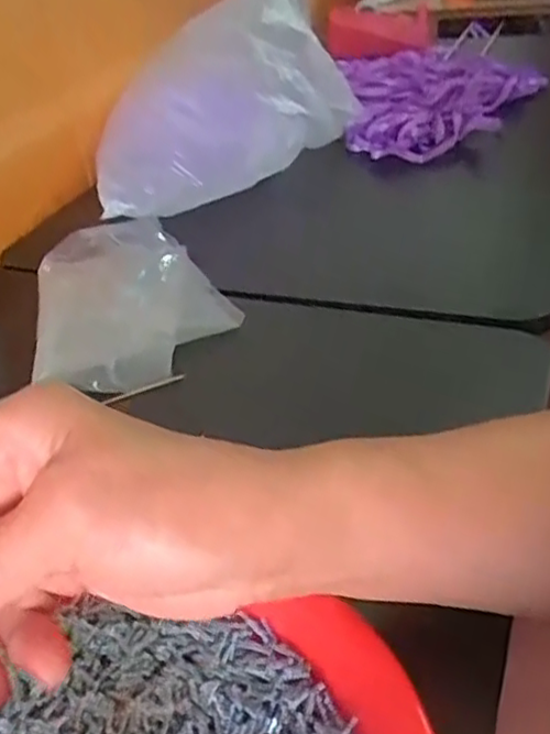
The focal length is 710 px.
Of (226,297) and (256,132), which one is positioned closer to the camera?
(226,297)

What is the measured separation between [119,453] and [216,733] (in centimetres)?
13.9

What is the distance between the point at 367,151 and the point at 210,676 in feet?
1.92

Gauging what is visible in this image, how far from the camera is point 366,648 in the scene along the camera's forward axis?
287 millimetres

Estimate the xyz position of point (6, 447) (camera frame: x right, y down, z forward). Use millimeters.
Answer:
(-79, 24, 209)

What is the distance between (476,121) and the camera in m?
0.77

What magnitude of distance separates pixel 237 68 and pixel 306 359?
311 mm

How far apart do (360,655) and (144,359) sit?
0.883ft

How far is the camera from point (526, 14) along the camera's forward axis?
1371mm

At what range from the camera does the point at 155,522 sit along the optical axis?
0.20 meters

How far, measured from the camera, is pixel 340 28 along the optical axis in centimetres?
106.5

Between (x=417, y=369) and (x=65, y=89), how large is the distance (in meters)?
0.49

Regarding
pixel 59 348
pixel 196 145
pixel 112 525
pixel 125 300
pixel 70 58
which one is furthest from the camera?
pixel 70 58

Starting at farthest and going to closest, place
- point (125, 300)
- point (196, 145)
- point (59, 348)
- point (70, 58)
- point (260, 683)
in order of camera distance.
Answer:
point (70, 58), point (196, 145), point (125, 300), point (59, 348), point (260, 683)

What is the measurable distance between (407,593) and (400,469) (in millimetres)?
52

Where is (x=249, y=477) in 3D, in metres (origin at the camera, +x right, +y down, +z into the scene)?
(-0.008, 0.035, 0.224)

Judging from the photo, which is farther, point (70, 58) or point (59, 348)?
point (70, 58)

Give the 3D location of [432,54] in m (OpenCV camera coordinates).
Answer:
(0.183, -0.363, 0.834)

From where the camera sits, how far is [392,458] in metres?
0.26

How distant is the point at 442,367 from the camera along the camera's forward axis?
0.52m

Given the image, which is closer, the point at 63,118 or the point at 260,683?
the point at 260,683

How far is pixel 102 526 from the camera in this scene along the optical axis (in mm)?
198

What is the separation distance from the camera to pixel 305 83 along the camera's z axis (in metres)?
0.71
